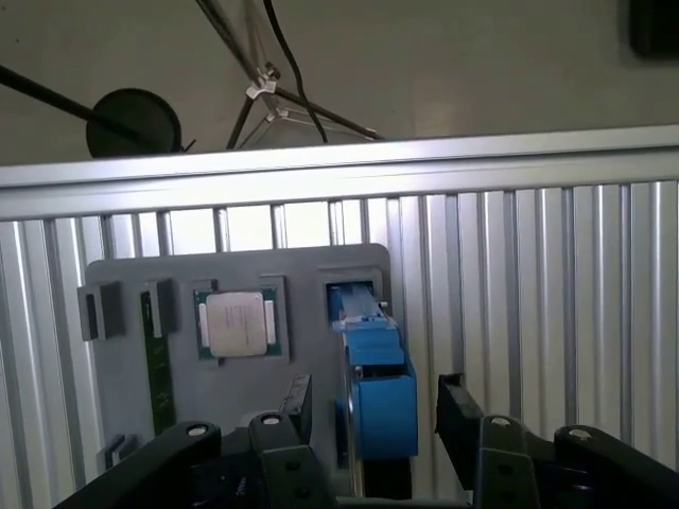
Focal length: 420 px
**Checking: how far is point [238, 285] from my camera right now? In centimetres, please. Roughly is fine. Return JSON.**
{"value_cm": 28}

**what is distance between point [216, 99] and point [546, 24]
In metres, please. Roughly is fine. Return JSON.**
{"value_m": 0.88}

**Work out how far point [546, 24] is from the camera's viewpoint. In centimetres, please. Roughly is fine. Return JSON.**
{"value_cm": 109}

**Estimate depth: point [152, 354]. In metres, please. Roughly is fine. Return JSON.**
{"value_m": 0.27}

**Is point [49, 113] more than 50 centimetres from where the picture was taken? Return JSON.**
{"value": true}

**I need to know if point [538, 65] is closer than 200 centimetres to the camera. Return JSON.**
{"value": true}

